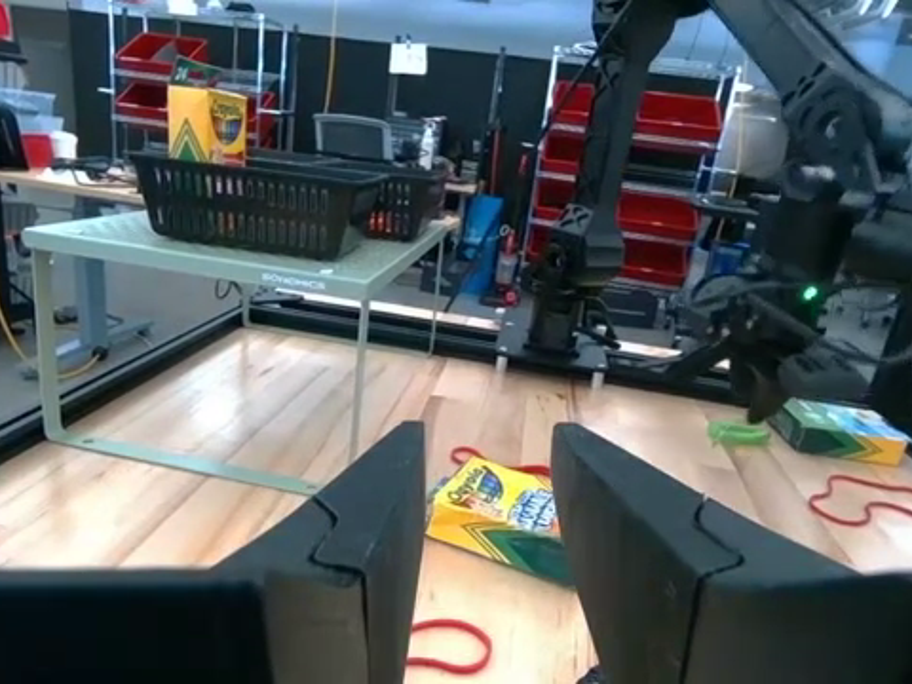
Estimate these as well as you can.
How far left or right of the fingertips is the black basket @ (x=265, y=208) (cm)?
Left 12.0 cm
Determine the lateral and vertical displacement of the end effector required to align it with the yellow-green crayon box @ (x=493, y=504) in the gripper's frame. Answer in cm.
Right 2.5 cm; down 17.1 cm
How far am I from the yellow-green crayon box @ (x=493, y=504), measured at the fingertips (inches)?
~11.5 in
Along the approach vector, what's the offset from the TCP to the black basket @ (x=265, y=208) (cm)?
~30.0 cm
